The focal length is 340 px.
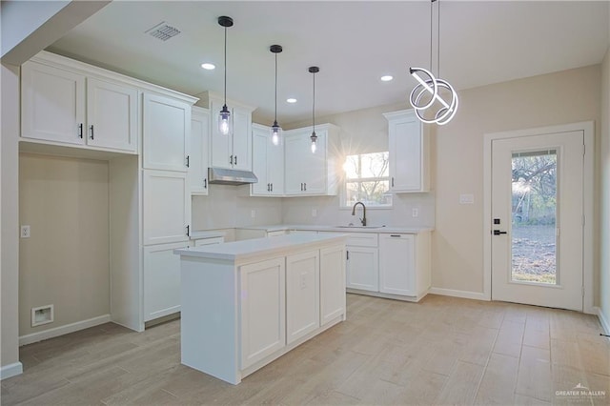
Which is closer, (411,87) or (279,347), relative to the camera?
(279,347)

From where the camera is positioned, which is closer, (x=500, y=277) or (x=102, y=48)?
(x=102, y=48)

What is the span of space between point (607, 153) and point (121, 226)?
16.2ft

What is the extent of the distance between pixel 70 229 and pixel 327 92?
3384mm

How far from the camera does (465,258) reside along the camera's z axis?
450 centimetres

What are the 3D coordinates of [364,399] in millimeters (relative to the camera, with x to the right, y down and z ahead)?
(380, 1254, 2188)

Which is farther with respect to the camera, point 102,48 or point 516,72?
point 516,72

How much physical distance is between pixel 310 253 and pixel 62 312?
8.26 ft

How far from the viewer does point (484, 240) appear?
4.36m

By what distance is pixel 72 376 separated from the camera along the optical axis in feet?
8.25

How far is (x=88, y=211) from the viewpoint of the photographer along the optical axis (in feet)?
11.8

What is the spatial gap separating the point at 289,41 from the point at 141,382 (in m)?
3.03

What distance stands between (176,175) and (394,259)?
2824 millimetres

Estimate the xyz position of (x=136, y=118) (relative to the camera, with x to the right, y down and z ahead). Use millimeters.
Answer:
(-1668, -836, 3404)

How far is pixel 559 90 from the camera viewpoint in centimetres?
393

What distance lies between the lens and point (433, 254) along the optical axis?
473 centimetres

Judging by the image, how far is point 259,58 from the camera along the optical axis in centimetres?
355

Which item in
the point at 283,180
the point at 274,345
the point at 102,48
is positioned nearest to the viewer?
the point at 274,345

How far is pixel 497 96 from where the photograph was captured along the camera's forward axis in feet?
14.1

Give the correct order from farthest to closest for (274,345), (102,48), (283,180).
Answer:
(283,180)
(102,48)
(274,345)

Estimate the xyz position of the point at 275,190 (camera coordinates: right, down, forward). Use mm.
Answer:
(-479, -212, 5656)

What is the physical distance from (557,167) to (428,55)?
2.03 m

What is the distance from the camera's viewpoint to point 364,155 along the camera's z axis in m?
5.41
